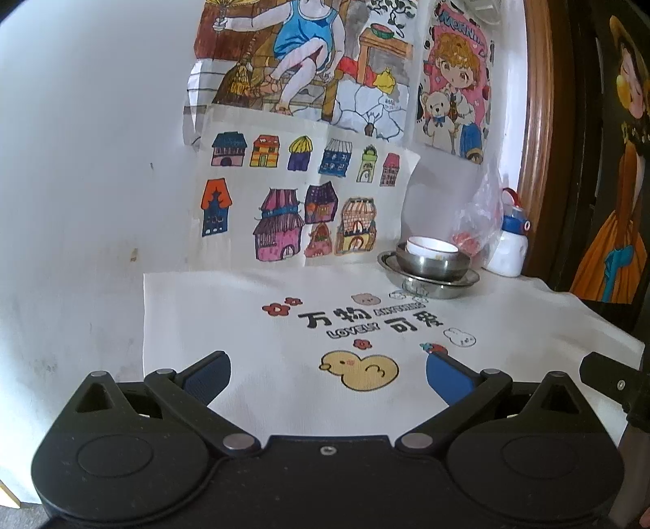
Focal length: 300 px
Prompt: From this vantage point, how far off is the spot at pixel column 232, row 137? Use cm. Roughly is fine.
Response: 36

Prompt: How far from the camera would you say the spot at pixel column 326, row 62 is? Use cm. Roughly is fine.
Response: 38

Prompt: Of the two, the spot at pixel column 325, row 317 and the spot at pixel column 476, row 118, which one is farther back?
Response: spot at pixel column 476, row 118

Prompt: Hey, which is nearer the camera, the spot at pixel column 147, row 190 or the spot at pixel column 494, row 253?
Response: spot at pixel column 147, row 190

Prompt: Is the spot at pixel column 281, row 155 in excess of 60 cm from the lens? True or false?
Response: false

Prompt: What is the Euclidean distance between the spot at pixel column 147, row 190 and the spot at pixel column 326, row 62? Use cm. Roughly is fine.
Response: 32

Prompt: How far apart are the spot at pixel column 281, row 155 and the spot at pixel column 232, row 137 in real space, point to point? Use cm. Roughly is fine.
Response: 8

